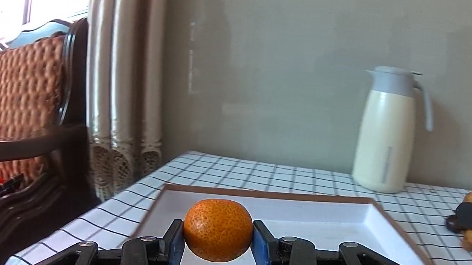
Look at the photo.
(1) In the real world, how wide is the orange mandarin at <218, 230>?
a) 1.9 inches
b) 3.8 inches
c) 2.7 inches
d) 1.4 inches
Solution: d
